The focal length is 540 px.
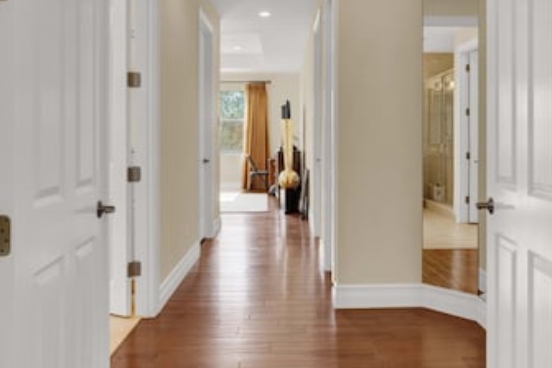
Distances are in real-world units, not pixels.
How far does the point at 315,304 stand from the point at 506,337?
192 centimetres

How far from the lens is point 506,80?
1718mm

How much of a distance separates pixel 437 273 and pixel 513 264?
1862 mm

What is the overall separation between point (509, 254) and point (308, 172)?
5.80 metres

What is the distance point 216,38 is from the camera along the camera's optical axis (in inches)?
242

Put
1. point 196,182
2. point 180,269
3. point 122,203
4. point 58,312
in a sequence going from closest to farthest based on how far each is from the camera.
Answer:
point 58,312 → point 122,203 → point 180,269 → point 196,182

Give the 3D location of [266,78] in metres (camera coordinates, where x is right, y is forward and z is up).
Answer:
(-0.20, 11.38, 2.24)

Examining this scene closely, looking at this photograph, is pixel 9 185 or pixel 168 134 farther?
pixel 168 134

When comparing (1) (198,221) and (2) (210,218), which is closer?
(1) (198,221)

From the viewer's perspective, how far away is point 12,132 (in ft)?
4.02

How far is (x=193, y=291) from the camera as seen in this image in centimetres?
394

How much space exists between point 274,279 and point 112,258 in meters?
1.39

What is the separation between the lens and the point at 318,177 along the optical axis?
17.8 feet

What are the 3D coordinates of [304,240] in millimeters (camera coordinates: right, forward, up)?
(314, 5995, -606)

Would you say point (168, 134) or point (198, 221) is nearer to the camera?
point (168, 134)

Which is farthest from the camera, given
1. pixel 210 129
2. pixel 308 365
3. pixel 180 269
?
pixel 210 129

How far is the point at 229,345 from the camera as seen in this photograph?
2882 mm

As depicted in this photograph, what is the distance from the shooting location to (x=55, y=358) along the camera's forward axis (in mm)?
1536

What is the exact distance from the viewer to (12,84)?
3.99ft

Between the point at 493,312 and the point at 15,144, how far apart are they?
5.23 feet

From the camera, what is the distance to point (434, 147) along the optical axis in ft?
11.7

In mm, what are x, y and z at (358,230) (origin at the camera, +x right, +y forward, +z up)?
(529, 3463, -290)

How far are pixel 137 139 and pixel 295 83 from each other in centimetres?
849
